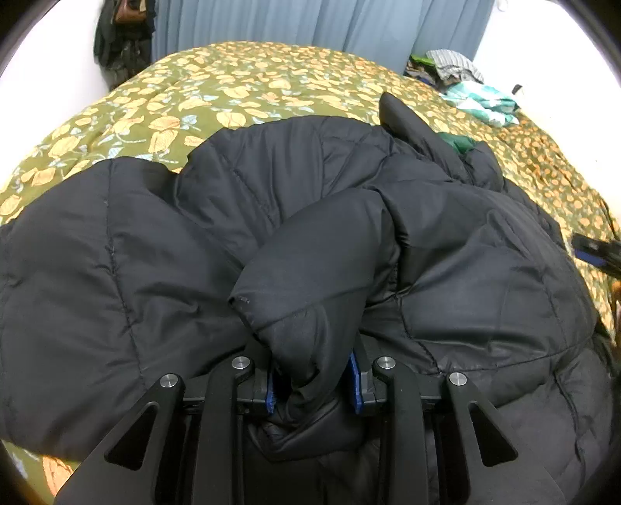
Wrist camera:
Distance of the surface at (330, 411) from the lens? Tell me briefly.
=> It's 75 mm away.
Along the viewing direction, how far away is the surface at (458, 336)? Tell me briefly.
=> 106 mm, roughly.
whether the surface at (388, 357) is farther from the viewer than the surface at (277, 128)
Answer yes or no.
=> no
Compute the depth of the surface at (123, 191) in camera coordinates. Tell me briefly.
=> Around 105 mm.
At what distance from the camera does the surface at (184, 320) appear? Tell me briefly.
=> The surface at (184, 320) sits about 92 mm away.
Along the viewing direction, how far away is the surface at (212, 243)? Tell me briefly.
=> Around 114 mm.
What's the 3D distance the surface at (277, 128) to the surface at (388, 357)? Tell me briefly.
=> Roughly 179 mm.
